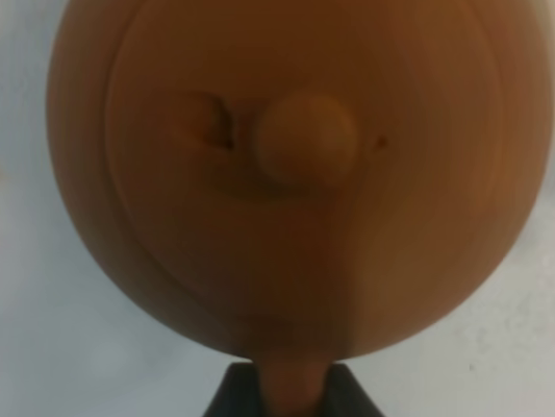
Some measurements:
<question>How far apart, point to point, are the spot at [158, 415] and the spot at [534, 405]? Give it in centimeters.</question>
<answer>11.7 centimetres</answer>
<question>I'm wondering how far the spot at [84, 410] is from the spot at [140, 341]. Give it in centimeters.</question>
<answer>3.3 centimetres</answer>
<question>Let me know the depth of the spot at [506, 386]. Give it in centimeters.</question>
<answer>19.5 centimetres</answer>
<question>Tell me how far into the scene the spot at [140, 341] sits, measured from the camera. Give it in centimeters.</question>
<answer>19.8 centimetres</answer>
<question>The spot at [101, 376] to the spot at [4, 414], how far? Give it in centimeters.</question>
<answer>3.8 centimetres</answer>
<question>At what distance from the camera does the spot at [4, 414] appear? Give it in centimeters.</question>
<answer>21.0 centimetres</answer>
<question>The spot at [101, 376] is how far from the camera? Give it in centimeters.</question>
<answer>20.3 centimetres</answer>
